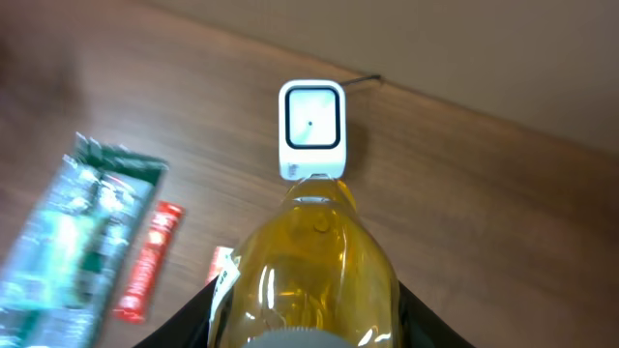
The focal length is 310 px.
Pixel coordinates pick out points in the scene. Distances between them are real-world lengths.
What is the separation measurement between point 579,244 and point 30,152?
828 millimetres

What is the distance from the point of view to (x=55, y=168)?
0.464 m

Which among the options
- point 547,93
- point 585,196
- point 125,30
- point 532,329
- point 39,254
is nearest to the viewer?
point 39,254

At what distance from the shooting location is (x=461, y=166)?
1.600ft

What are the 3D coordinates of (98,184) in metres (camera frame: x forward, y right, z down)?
(0.445, -0.298, 0.016)

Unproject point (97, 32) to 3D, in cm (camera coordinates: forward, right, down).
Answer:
(55.4, -37.3, -25.2)

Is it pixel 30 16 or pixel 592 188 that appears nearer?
pixel 592 188

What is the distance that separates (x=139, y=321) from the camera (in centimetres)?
39.5

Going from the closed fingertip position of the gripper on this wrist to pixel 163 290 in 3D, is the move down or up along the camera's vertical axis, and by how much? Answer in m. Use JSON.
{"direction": "down", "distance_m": 0.120}

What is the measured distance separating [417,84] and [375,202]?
0.212 meters

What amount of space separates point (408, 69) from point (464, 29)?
0.105 metres

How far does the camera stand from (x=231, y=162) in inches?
18.79

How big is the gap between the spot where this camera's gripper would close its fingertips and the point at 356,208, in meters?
0.371

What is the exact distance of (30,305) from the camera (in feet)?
1.216

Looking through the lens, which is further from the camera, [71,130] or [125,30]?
[125,30]

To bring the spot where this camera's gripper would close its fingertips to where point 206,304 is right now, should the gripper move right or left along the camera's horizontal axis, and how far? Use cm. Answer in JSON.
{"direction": "left", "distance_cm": 2.3}

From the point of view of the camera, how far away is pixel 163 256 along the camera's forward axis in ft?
1.393

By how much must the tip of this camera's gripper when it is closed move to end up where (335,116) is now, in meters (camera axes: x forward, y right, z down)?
(0.327, 0.039, -0.111)

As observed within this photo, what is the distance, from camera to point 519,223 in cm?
45.9

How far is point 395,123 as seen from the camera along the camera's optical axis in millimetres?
511

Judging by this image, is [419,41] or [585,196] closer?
[419,41]

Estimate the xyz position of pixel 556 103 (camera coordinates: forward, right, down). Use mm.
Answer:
(451, 363, -101)

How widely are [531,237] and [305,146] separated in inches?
14.00

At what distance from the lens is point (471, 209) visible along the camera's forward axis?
1.523ft

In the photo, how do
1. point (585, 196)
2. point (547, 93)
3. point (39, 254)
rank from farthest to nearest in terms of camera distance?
point (585, 196), point (547, 93), point (39, 254)

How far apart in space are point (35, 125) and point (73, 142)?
2.90 inches

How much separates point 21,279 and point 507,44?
66.3 cm
